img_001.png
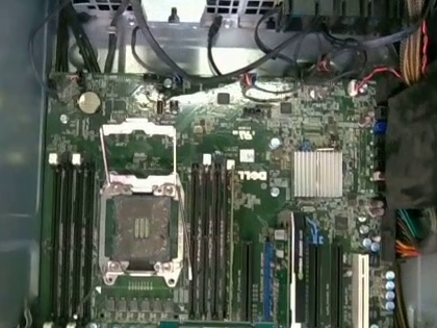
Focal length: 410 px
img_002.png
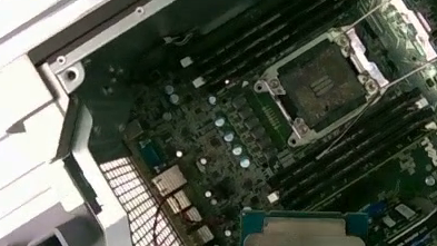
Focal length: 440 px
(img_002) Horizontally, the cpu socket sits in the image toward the right.
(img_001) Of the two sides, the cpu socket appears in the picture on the left.
